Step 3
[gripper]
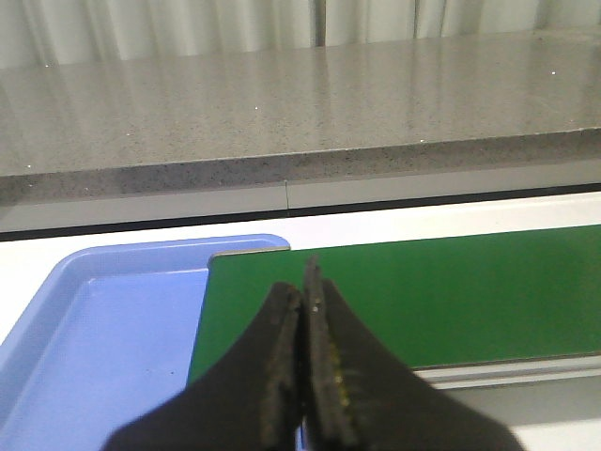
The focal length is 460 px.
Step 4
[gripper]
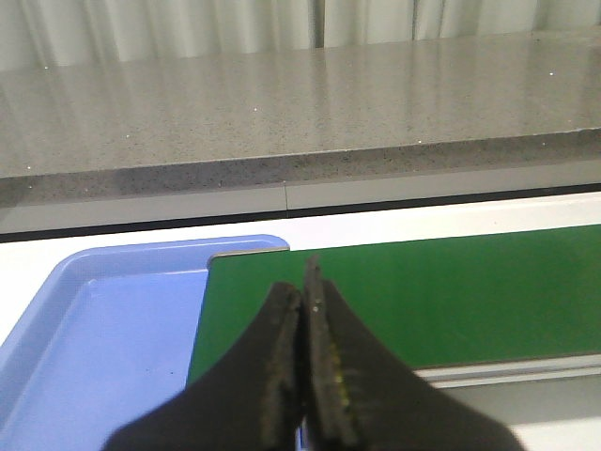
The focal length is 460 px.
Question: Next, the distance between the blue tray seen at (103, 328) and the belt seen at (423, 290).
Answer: 314 mm.

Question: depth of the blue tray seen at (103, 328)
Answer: 464 mm.

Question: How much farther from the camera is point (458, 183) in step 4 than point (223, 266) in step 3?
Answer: 182 mm.

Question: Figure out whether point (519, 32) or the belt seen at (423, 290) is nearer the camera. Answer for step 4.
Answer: The belt seen at (423, 290).

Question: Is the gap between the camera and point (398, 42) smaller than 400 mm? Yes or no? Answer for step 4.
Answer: No.

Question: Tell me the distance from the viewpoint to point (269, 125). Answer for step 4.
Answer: 676 mm.

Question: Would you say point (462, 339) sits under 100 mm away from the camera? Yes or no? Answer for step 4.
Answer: No.

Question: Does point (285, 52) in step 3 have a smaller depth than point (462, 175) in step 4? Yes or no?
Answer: No.

